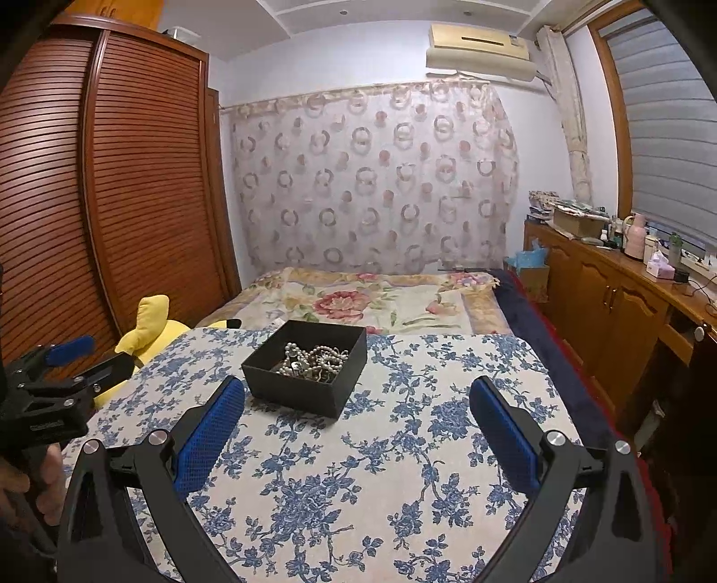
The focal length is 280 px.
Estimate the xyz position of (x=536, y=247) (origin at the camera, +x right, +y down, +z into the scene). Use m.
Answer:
(1.343, -0.414, 1.729)

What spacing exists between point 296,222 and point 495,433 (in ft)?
7.516

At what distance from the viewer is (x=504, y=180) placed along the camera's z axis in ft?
5.822

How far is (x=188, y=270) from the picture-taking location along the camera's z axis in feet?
3.625

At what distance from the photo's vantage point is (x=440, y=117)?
168.5cm

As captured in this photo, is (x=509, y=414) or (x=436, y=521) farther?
(x=436, y=521)

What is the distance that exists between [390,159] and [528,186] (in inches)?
45.75

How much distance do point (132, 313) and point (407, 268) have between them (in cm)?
194.9

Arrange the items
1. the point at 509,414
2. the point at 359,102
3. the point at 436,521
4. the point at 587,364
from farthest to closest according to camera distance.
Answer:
the point at 359,102, the point at 587,364, the point at 436,521, the point at 509,414

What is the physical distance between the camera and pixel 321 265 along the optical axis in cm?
232.2

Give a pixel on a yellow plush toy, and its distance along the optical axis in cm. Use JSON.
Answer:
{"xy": [152, 328], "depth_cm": 60.8}

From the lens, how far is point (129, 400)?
319 mm

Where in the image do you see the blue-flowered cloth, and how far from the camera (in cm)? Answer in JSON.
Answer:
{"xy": [358, 485], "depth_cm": 22.3}

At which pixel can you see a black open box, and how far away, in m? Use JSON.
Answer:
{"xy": [290, 391], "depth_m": 0.309}

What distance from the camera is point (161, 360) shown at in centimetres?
43.0

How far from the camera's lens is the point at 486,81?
1.465 meters

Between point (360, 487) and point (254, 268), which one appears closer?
point (360, 487)

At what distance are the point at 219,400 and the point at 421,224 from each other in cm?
215.5

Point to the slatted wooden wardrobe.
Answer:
(88,189)

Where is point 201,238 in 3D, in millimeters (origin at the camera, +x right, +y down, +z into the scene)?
(-775, -321, 1191)

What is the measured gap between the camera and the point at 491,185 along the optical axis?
5.962ft
